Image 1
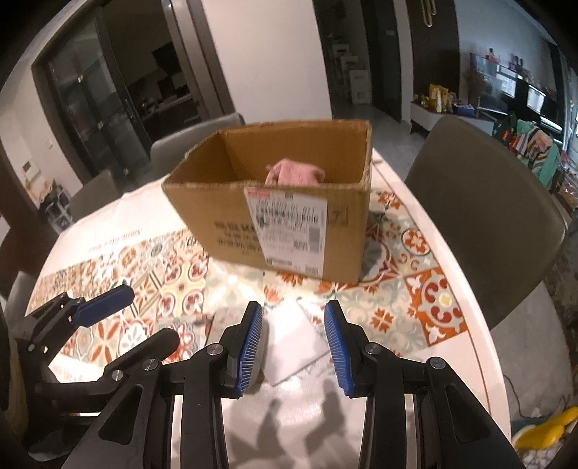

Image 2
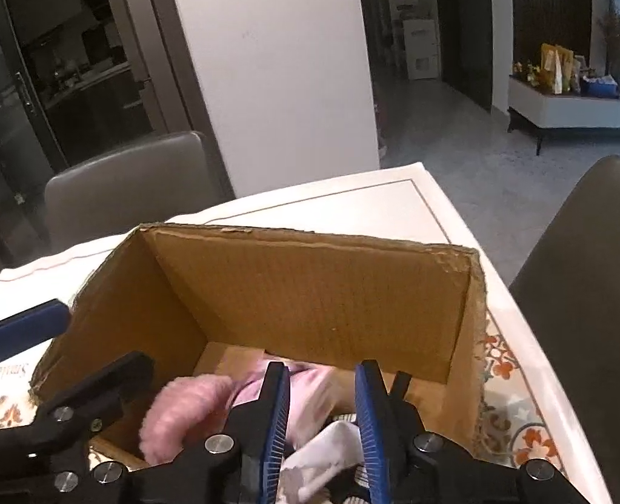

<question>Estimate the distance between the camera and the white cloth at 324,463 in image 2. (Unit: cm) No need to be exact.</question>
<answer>17 cm, roughly.</answer>
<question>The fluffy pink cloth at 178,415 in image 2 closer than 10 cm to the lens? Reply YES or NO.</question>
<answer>NO</answer>
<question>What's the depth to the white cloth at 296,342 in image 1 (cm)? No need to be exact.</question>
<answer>Maybe 23 cm.</answer>
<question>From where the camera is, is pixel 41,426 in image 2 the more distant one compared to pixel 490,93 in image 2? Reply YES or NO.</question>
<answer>NO</answer>
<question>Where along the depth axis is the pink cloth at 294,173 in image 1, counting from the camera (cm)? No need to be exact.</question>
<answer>Depth: 25 cm.</answer>
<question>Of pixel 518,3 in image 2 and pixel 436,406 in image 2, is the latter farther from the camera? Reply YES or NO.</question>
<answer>NO</answer>
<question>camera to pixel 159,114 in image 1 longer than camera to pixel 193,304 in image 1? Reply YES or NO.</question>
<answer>YES</answer>
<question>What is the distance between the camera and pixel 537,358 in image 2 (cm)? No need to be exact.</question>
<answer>Depth: 27 cm.</answer>
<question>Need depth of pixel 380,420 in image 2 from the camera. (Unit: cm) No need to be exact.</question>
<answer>9 cm.</answer>
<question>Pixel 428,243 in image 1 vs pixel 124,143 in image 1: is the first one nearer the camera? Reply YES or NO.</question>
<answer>YES</answer>
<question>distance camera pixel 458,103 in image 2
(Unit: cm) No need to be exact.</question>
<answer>It's about 256 cm away.</answer>
